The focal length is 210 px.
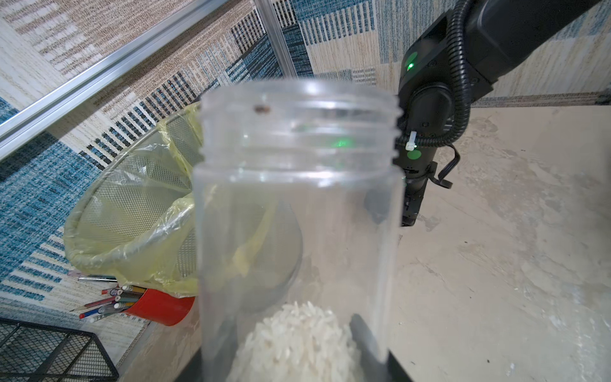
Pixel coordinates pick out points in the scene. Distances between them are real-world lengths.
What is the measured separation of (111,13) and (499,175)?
74.8cm

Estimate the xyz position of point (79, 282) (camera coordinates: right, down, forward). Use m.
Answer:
(-0.408, 0.173, 0.403)

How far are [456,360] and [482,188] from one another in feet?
0.88

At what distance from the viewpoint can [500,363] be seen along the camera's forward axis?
10.35 inches

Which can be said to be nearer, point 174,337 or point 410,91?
point 410,91

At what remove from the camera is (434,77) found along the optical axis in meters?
0.20

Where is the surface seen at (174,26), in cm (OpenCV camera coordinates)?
(-25.1, -30.9, 44.5)

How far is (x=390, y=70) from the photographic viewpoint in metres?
0.60

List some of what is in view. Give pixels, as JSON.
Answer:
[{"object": "moldy rice", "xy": [297, 341]}]

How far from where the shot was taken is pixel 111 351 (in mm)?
453

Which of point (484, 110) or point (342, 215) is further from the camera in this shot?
point (484, 110)

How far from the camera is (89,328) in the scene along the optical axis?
1.392 feet

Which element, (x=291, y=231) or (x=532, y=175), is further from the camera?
(x=532, y=175)

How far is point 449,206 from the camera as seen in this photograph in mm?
390

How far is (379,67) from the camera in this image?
0.61m

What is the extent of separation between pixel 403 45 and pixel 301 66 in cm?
32.5

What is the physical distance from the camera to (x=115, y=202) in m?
0.36

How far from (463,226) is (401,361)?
0.22 metres
